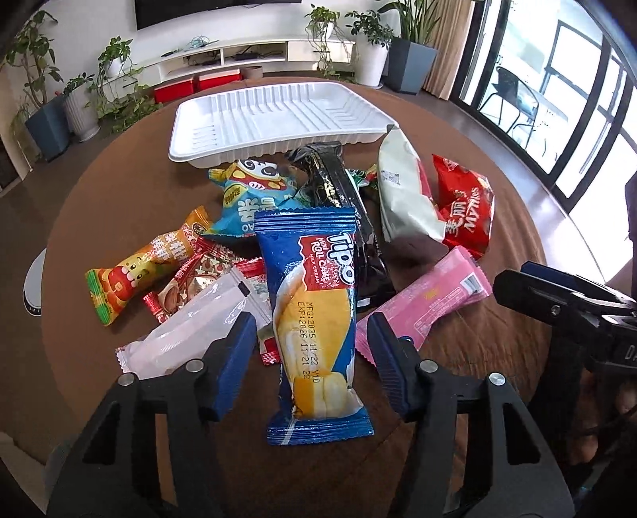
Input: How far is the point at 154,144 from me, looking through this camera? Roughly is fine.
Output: About 32 cm
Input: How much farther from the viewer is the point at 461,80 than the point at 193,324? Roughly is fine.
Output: About 164 cm
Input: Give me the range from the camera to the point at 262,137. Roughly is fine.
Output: About 31 cm
